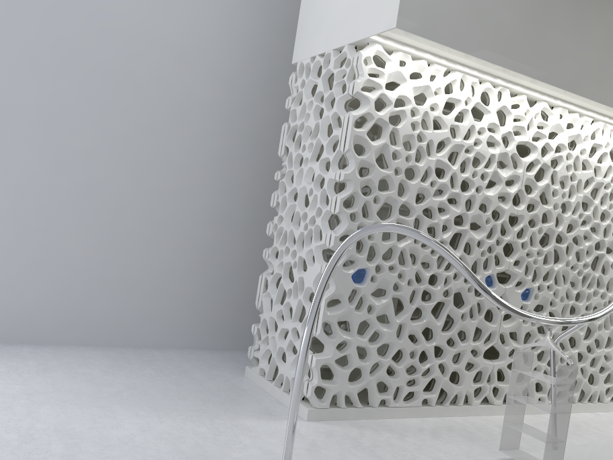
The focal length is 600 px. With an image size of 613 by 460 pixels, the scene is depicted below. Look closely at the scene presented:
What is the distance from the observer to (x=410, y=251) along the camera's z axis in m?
5.22

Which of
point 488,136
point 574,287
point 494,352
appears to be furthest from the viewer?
point 494,352

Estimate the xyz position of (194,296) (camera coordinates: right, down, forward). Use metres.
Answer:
(-1.25, 0.75, 6.63)

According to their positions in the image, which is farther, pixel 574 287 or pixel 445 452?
pixel 574 287

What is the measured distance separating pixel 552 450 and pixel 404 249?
6.36ft

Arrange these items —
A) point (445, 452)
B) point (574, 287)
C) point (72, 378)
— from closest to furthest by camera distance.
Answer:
point (445, 452) → point (72, 378) → point (574, 287)

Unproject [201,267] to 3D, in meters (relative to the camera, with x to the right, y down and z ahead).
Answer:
(-1.17, 0.42, 6.65)

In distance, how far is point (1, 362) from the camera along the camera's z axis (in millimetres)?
5096

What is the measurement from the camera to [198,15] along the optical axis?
6409mm

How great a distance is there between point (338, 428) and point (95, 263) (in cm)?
302

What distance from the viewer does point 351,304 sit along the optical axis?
4960 millimetres

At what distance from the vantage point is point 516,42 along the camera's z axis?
5.04 meters

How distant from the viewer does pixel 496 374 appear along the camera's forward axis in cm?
582

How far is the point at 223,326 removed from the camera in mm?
6829

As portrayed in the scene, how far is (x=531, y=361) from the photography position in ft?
14.0

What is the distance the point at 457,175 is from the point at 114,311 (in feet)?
12.2

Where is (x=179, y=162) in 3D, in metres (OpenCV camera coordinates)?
(-1.37, -0.73, 6.43)

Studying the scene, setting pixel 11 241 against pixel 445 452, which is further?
pixel 11 241

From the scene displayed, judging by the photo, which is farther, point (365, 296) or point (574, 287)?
point (574, 287)

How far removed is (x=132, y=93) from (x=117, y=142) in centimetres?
54

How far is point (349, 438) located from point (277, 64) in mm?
4269

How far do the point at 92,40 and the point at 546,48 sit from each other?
14.0 ft

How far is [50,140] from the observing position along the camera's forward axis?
5.79 m
